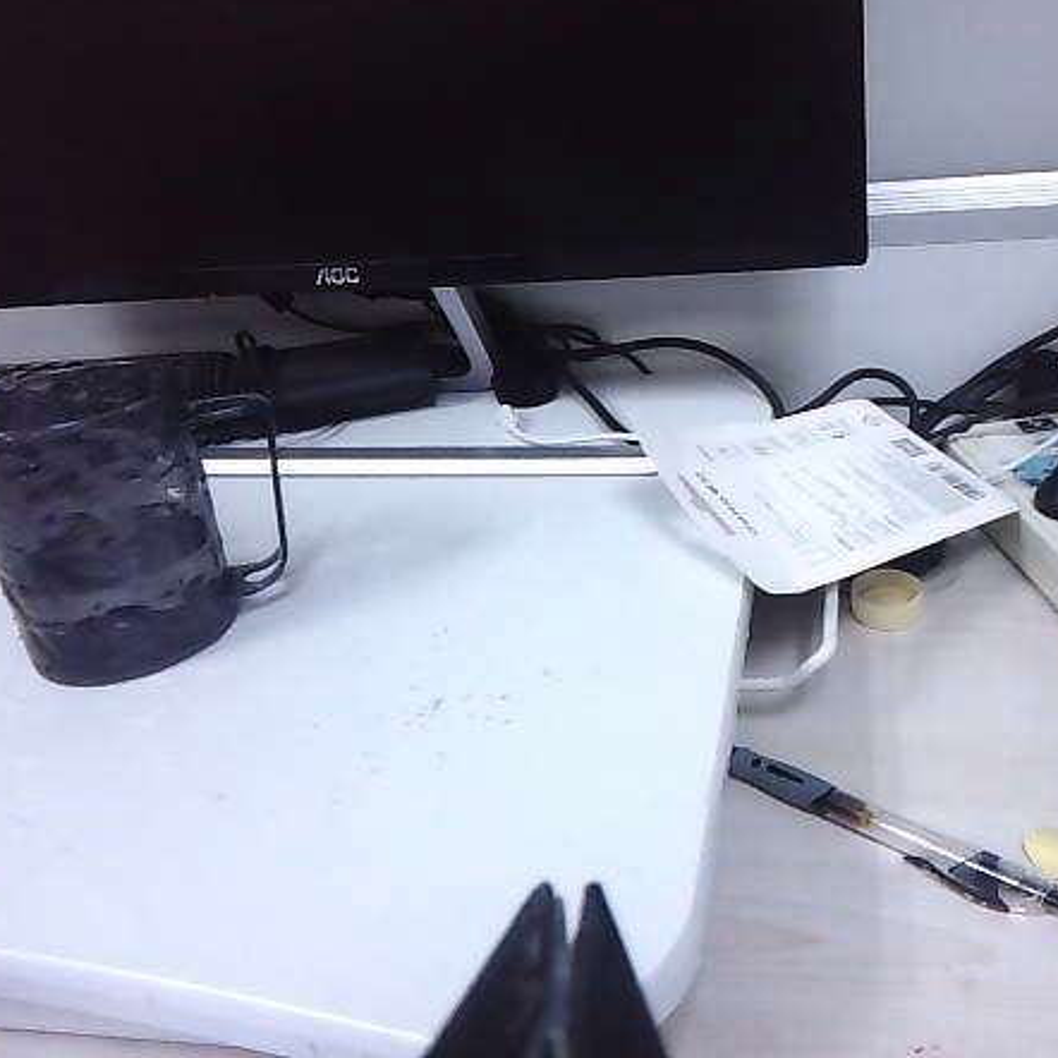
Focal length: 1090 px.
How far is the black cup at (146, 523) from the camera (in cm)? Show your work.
Physical span ≈ 11.1 cm
Edge pixels: (82, 370), (200, 650)
Span in the image = sqrt((200 - 82)^2 + (650 - 370)^2) = 304 px
Distance = focal length * physical span / span in the image = 1090 * 11.1 / 304 = 39.8 cm
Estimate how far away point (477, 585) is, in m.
0.438
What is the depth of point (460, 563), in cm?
45.5
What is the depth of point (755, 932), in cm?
33.4
